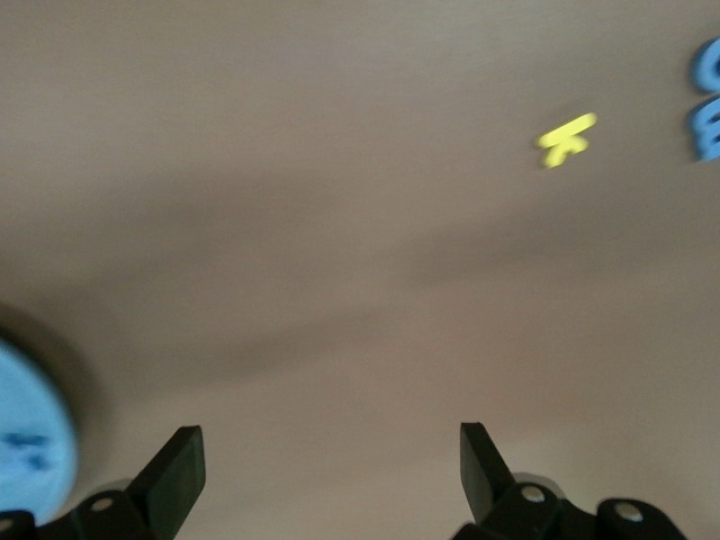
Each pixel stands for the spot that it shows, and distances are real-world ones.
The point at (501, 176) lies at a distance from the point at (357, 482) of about 26.7 centimeters.
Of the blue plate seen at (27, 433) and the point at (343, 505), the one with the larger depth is the point at (343, 505).
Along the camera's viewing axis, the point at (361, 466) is 35.5 centimeters out.
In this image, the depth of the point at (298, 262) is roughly 29.3 centimeters.
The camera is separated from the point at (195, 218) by 27.6 centimeters.
